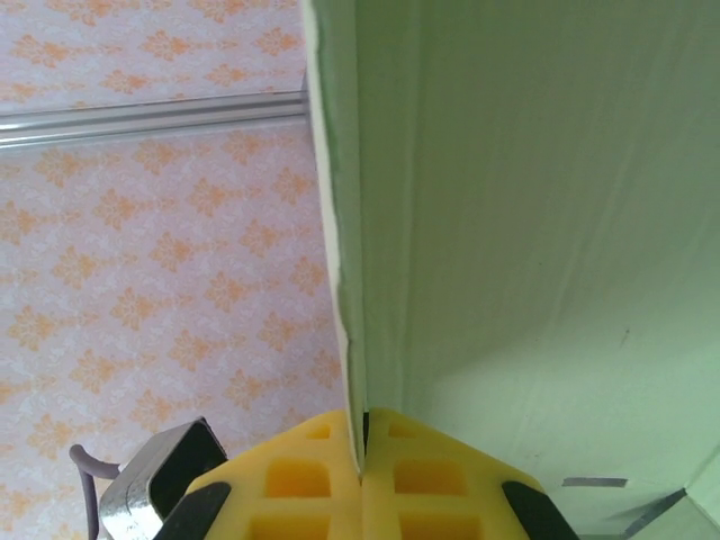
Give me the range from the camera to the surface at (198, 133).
Approx. 0.646 m
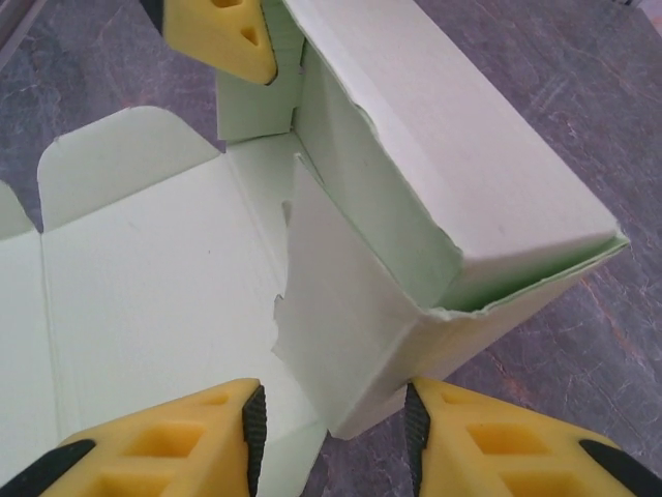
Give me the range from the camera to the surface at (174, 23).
Approx. 0.125 m
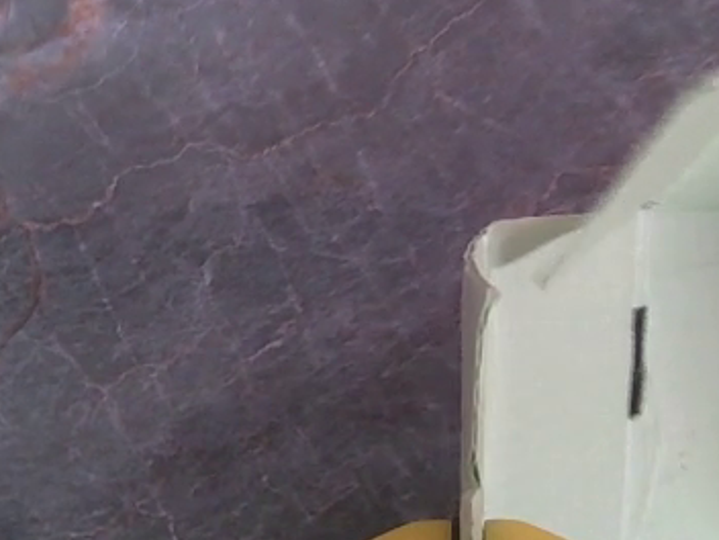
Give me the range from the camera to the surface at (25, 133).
Approx. 0.164 m
